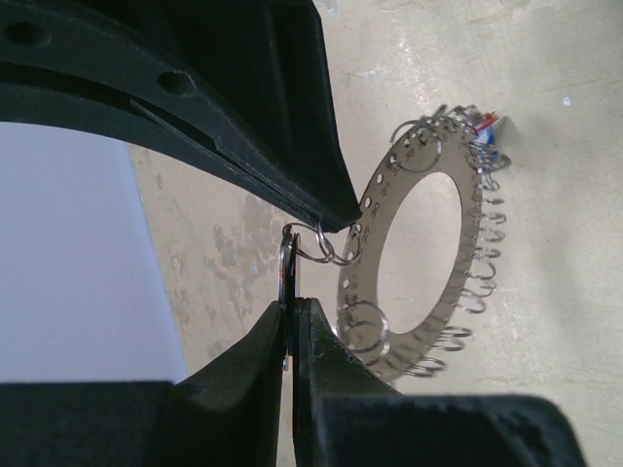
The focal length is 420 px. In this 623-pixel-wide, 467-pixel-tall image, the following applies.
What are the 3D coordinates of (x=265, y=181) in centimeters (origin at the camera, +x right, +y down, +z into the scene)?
(-1.5, -1.7, 14.0)

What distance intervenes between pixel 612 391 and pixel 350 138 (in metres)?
0.28

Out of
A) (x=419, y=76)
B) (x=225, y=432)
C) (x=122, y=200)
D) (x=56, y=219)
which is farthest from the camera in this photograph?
(x=122, y=200)

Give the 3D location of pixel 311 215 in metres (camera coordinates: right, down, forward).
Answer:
(0.000, -0.007, 0.153)

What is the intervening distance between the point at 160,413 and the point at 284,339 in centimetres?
9.4

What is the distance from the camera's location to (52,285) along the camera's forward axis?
1.997ft

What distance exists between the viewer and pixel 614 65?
0.25 metres

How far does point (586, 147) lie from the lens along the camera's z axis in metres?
0.27

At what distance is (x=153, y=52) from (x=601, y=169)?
0.917 feet

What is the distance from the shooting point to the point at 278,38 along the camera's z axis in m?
0.15

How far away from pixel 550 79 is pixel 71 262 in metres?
0.65

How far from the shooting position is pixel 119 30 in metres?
0.10

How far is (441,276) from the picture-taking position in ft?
1.16

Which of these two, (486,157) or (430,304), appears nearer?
(486,157)

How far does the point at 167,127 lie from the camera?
126 millimetres

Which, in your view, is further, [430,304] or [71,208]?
[71,208]

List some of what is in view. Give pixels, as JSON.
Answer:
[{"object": "keyring", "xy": [384, 185]}]

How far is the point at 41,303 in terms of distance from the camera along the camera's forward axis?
0.59 metres
